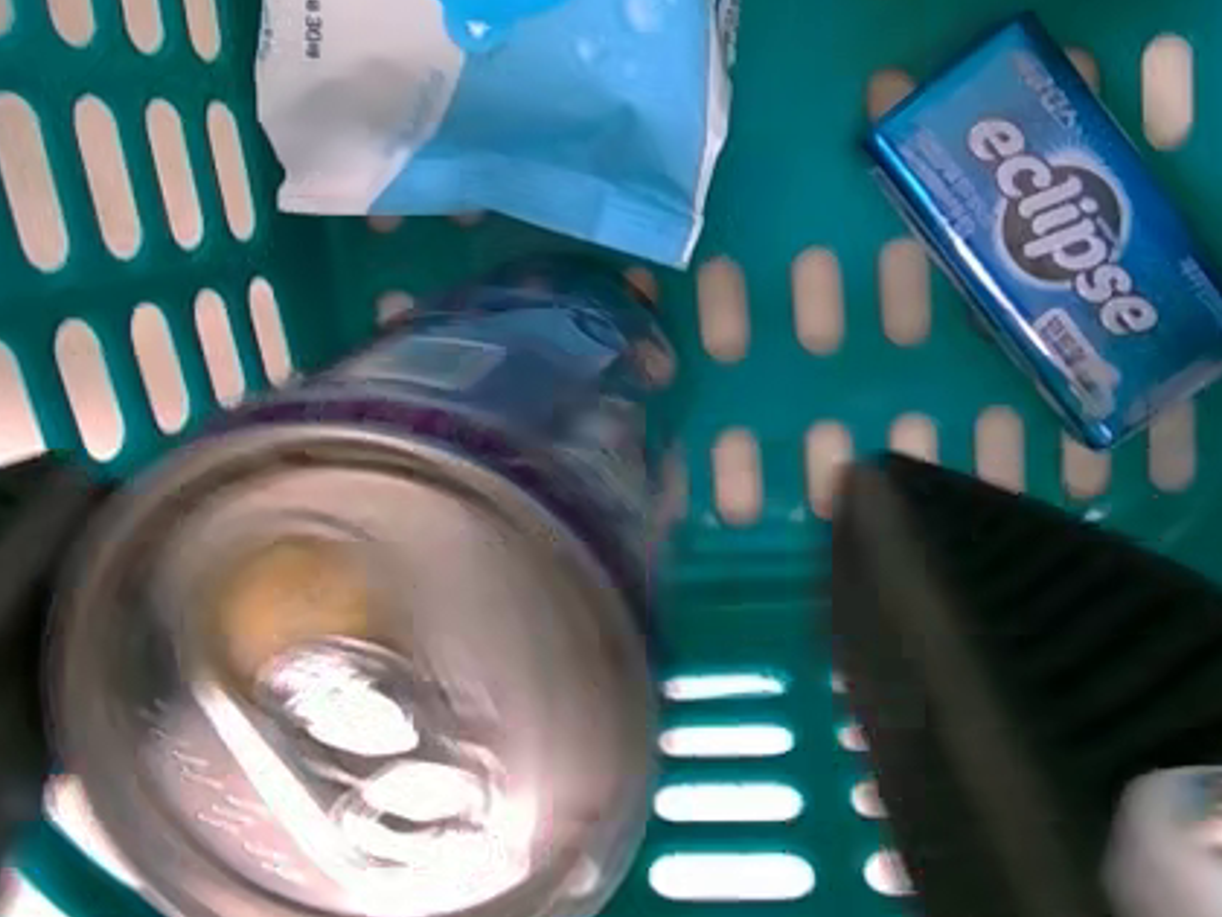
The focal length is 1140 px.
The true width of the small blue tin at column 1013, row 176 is 38 millimeters.
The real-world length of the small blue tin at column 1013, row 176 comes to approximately 75 millimeters.
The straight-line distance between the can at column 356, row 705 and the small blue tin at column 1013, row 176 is 162 millimeters.
